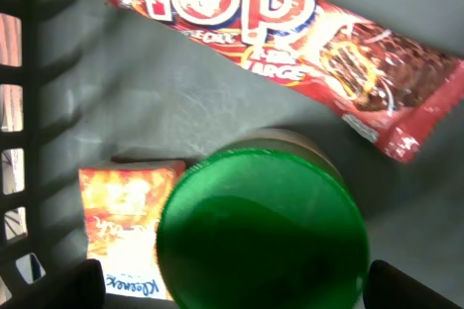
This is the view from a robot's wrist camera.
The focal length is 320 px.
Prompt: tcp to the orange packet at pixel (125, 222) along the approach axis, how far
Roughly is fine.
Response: about 0.06 m

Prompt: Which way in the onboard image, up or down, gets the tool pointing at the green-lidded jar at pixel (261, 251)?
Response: up

